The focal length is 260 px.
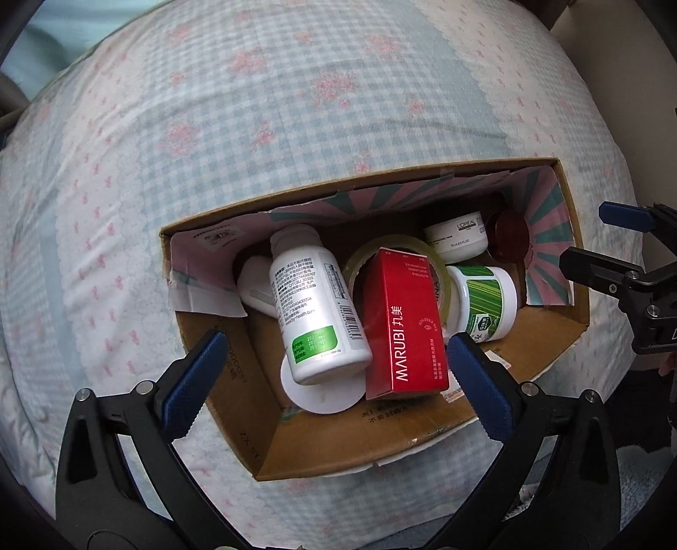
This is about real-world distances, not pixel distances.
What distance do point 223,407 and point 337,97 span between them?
0.941ft

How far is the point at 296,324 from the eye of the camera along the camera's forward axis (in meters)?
0.140

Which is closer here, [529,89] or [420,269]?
[420,269]

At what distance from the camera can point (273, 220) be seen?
155mm

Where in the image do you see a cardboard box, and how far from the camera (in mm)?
(338,448), 144 mm

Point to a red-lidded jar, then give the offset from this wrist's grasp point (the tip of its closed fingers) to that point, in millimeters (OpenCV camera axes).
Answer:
(507, 241), offset (159, -52, 76)

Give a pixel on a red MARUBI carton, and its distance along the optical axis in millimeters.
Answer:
(403, 325), 154 millimeters

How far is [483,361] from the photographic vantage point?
77 millimetres

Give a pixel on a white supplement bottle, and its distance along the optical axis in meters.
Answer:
(315,305), 0.144 meters

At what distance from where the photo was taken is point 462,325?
17.7 cm

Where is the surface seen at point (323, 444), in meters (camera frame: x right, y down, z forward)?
(-0.011, 0.132, 0.151)

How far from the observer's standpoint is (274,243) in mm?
180

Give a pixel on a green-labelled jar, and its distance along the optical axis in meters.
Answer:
[485,303], 0.174 meters

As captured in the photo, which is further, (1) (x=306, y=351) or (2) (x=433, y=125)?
(2) (x=433, y=125)

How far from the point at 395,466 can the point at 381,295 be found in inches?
8.70

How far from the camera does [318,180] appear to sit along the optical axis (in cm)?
22.8

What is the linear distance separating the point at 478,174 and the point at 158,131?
12.34 inches

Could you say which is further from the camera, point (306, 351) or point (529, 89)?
point (529, 89)

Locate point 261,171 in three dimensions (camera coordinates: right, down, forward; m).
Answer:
(-0.070, -0.081, 0.224)

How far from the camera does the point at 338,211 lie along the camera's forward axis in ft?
0.573

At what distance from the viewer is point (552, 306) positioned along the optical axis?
0.203 metres

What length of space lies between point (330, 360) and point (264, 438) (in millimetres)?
99

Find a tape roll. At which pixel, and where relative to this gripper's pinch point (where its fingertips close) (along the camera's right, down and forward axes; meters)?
[360,260], offset (0.016, -0.034, 0.062)
